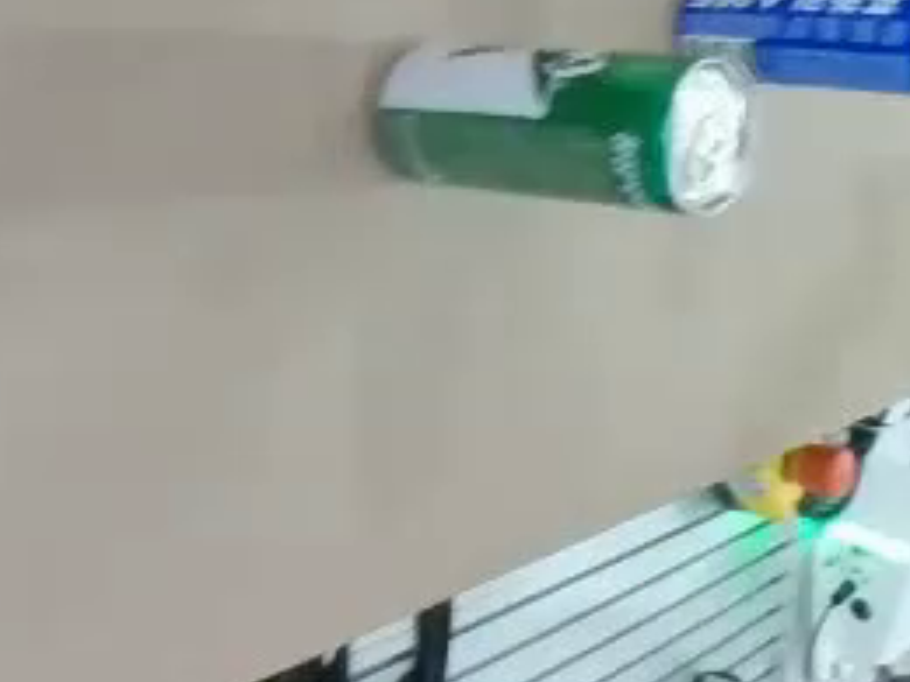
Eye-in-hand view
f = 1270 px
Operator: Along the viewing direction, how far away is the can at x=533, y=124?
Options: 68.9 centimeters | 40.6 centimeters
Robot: 40.6 centimeters
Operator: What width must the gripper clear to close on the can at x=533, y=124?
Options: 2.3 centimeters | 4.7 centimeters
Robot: 4.7 centimeters
